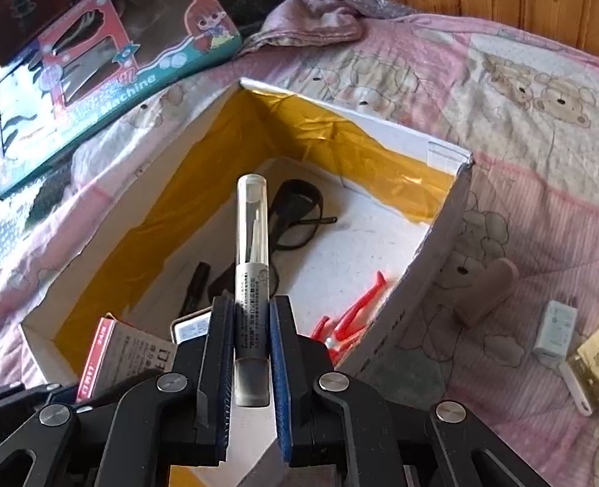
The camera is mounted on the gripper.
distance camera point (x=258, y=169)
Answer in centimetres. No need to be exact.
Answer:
42 cm
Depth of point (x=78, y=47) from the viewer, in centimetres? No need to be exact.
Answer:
52 cm
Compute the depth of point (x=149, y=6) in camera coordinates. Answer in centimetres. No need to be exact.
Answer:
50 cm
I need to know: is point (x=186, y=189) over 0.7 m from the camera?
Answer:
No
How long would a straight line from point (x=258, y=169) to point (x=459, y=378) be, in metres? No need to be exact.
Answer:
0.30 m
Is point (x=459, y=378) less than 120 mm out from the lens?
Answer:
No
